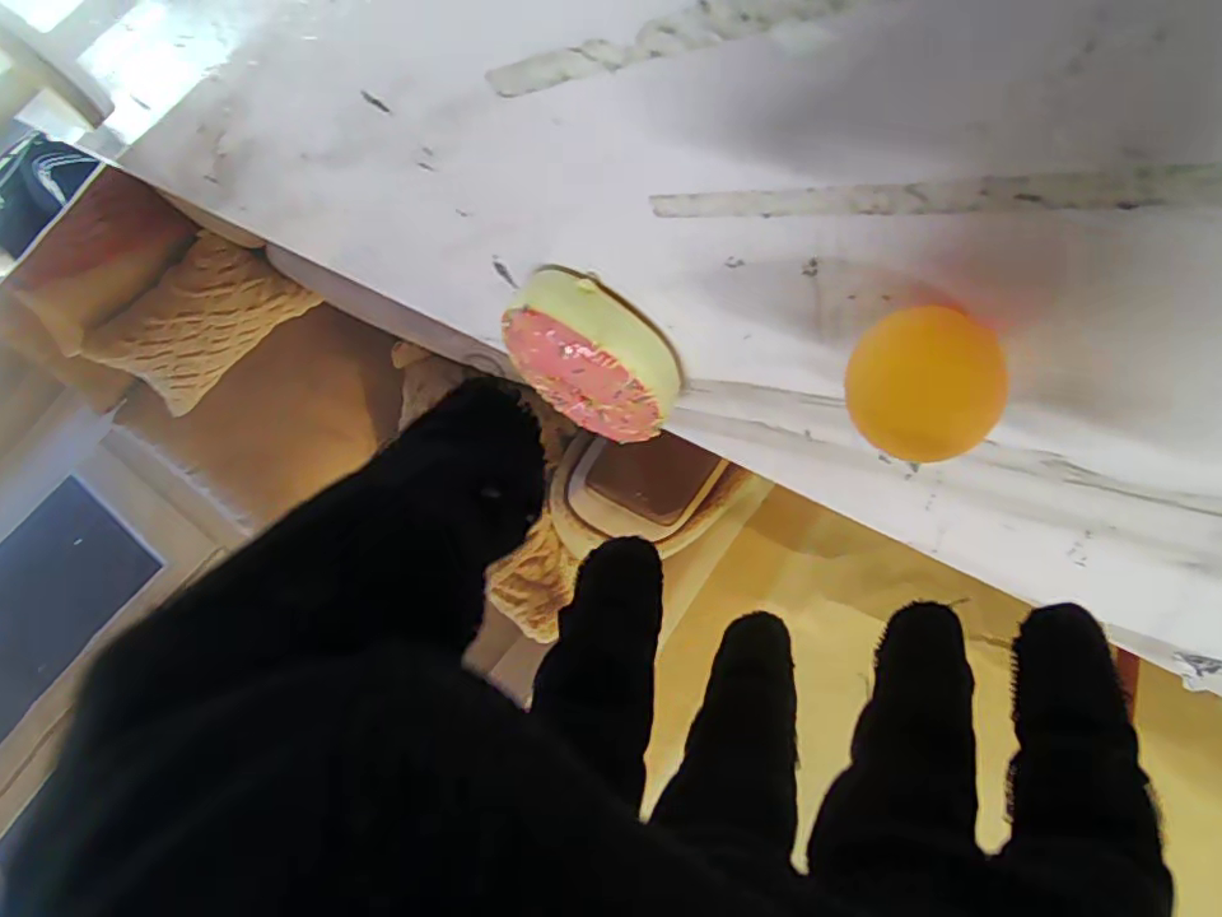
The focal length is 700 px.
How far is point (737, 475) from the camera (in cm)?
49.0
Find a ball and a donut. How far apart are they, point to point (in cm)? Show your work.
Ball: at (927, 382), depth ≈ 16.5 cm
Donut: at (593, 355), depth ≈ 27.1 cm
Difference across the image ≈ 9.5 cm
Depth difference = 27.1 - 16.5 = 10.6 cm
Straight-line distance = sqrt(difference across the image^2 + depth difference^2) = sqrt(9.5^2 + 10.6^2) = 14.2 cm
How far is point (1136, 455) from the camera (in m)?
0.190
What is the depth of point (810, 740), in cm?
39.8
